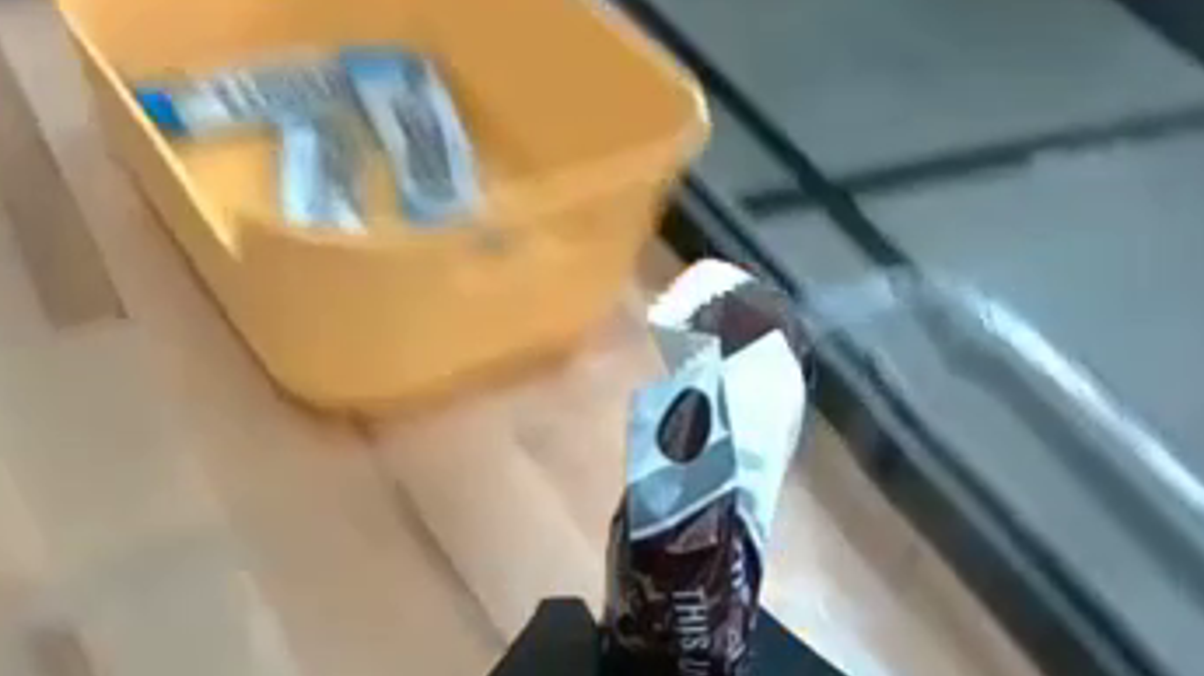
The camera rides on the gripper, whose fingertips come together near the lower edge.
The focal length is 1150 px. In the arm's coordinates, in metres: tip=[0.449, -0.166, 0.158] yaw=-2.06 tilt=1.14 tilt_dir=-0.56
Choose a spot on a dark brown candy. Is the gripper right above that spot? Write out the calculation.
Dark brown candy: at (677, 593)
Spot straight below the gripper: (673, 662)
Error right in the picture: about -0.005 m
Error up in the picture: about -0.010 m (measured parallel to the ground, though from here the point appears above the landing spot)
Picture right, in the arm's axes = (cos(yaw), sin(yaw)) = (cos(-2.06), sin(-2.06)) = (-0.470, -0.883)
Picture up, in the arm's axes = (-sin(yaw), cos(yaw)) = (0.883, -0.470)
Move = error right * picture right + error up * picture up = -0.005 * (-0.470, -0.883) + (-0.010) * (0.883, -0.470) = (-0.006, 0.009) m
Goal = tip + move = (0.449, -0.166) + (-0.006, 0.009) = (0.443, -0.157) m
Distance to move = sqrt((-0.006)^2 + 0.009^2) = 0.011 m
Lined up (within 0.02 m)? 0.011 < 0.02, so yes
